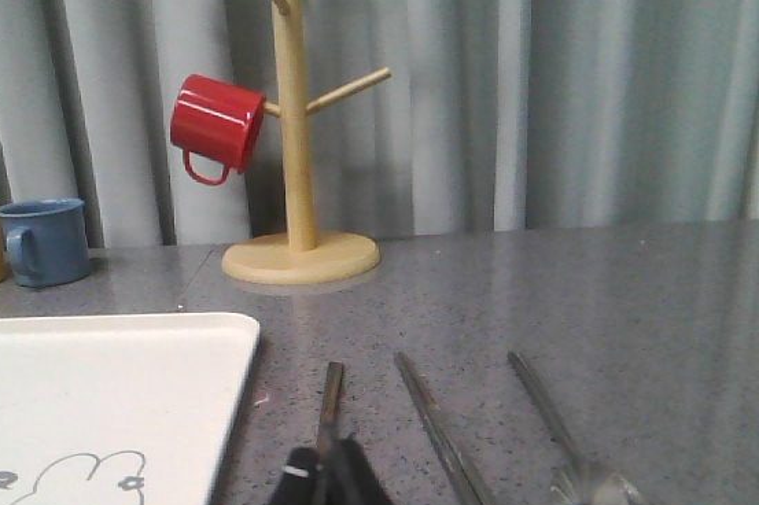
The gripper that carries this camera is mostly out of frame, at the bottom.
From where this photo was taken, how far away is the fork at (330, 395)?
37.5 centimetres
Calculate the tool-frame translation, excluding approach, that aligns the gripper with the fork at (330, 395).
0.3 centimetres right / 10.5 centimetres down
